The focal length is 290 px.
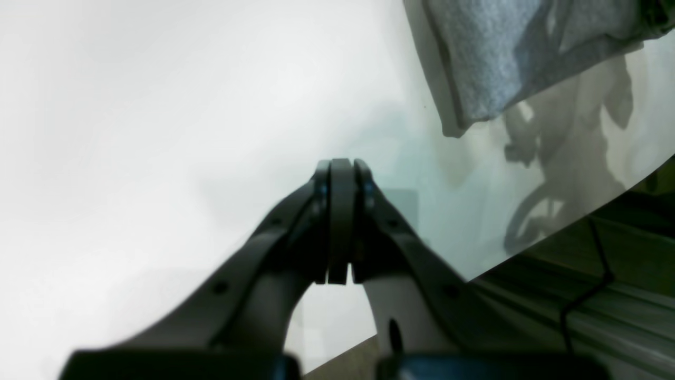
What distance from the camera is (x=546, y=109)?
0.615 feet

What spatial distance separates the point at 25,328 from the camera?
0.428 ft

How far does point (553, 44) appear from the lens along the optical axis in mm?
172

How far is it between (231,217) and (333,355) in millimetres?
102

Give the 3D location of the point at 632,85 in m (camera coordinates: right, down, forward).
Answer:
(0.208, -0.077, 0.202)

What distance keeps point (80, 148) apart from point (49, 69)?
0.114ft

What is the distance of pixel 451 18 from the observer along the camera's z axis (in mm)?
151

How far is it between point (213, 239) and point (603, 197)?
268 mm

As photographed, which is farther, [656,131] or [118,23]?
[656,131]

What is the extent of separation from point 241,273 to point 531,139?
0.650 feet

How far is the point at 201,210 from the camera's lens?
145mm

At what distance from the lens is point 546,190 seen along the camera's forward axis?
0.197 meters

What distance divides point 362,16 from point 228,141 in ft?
0.317

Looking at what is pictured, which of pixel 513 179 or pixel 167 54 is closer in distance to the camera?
pixel 167 54

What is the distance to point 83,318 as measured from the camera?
137 mm

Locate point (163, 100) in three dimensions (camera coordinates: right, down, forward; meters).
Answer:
(-0.085, -0.044, 0.135)

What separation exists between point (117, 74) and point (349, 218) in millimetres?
126

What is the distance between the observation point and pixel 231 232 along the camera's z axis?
15.0cm

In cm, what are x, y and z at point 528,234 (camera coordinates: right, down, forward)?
(12.9, 2.9, 19.9)

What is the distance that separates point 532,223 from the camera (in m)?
0.198
